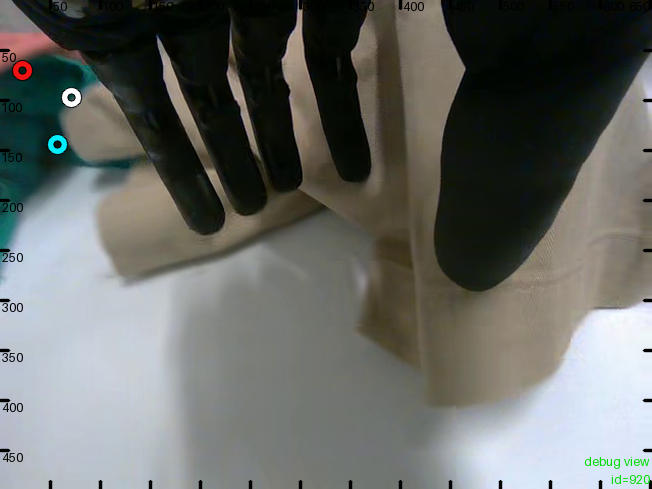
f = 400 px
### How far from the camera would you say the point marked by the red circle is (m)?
0.320

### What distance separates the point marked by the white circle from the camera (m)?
0.342

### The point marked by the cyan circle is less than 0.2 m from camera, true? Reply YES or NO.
NO

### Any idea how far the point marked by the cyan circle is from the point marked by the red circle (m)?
0.068

